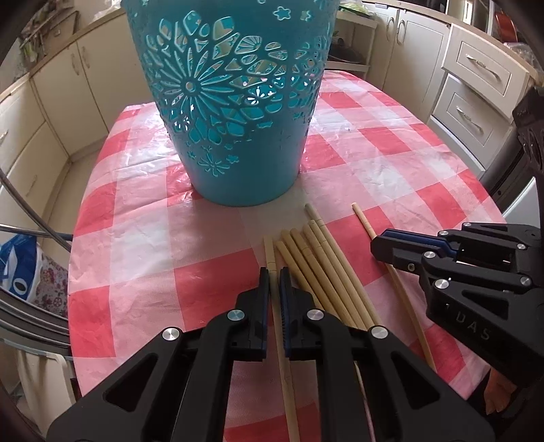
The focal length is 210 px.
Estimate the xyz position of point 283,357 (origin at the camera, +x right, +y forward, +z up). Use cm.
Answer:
(0.7, 10.2, -7.9)

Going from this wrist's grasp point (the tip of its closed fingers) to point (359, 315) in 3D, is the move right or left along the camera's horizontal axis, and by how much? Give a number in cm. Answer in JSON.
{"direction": "right", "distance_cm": 5.7}

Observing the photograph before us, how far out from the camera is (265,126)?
10.3 centimetres

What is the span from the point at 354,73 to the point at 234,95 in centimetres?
116.0

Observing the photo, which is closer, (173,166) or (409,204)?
(409,204)

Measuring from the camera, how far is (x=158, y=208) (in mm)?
158

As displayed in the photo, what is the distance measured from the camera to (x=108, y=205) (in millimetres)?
158

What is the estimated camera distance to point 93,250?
0.430 feet

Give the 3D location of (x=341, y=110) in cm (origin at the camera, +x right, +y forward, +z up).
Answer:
(10.1, 25.8, 15.8)

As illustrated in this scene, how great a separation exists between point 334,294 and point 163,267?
0.116 meters

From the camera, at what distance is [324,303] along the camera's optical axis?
0.120m

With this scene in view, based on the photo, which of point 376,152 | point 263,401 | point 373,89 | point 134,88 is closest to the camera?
point 263,401

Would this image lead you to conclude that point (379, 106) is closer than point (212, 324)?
No

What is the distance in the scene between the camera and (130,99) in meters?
0.802

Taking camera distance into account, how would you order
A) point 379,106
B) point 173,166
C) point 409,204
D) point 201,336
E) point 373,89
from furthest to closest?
point 373,89 → point 379,106 → point 173,166 → point 409,204 → point 201,336

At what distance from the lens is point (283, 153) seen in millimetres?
130

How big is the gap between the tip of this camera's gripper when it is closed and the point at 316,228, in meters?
0.049

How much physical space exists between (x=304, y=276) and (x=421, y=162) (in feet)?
0.691

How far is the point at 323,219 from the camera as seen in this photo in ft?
0.517

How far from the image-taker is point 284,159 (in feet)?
0.447

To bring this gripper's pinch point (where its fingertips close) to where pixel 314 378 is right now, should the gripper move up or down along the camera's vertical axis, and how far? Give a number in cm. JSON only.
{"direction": "down", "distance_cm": 5.6}

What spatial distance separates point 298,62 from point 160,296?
0.156m

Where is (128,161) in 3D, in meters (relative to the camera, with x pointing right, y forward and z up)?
(-0.163, 0.192, 0.068)

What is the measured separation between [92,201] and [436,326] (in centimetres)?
33.1

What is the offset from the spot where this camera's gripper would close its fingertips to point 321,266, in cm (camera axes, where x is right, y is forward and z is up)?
(3.4, 0.5, 0.4)

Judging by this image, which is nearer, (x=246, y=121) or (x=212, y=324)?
(x=212, y=324)

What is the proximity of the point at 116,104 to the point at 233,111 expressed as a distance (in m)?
1.228
